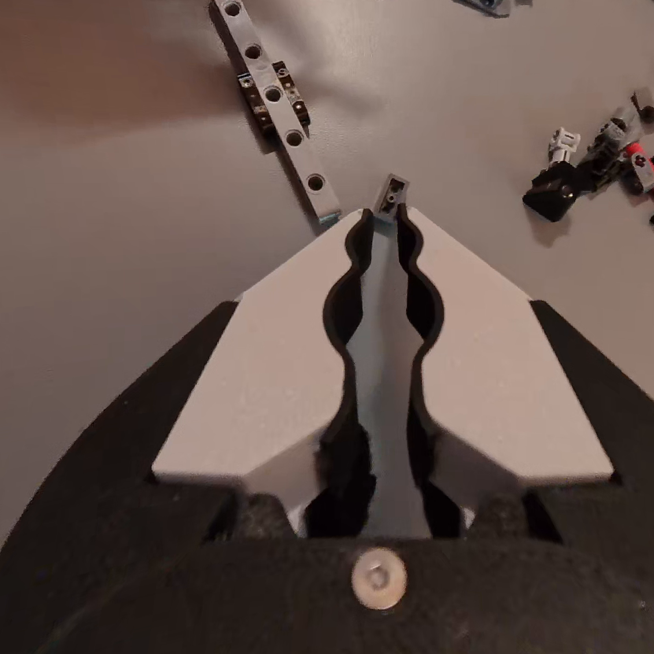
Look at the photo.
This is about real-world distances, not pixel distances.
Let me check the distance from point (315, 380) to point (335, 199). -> 0.081 metres.
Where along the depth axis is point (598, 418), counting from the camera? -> 0.070 metres.
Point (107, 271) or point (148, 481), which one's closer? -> Point (148, 481).
